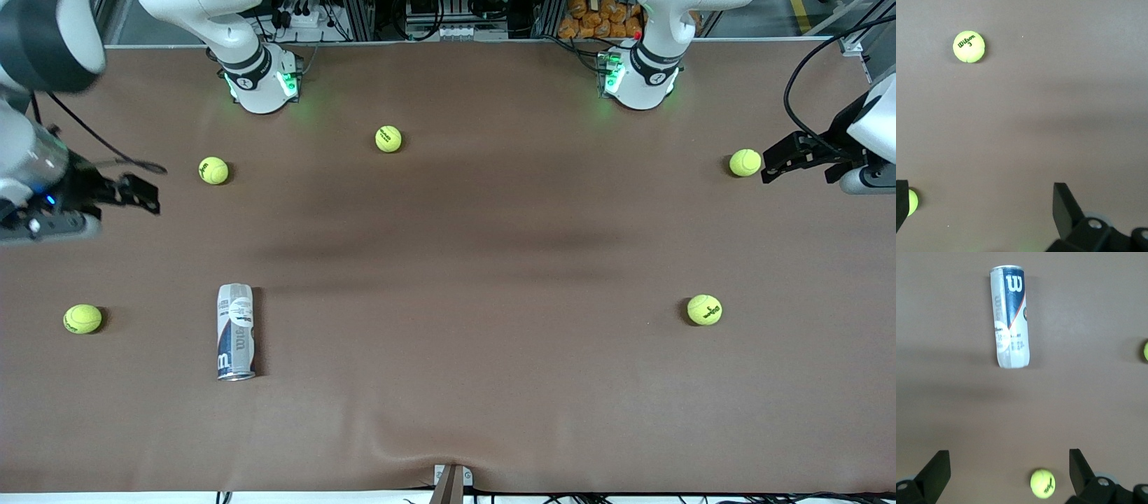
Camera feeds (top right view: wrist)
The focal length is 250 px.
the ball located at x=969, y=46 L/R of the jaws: Left.
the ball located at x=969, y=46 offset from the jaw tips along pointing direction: 0.359 m.
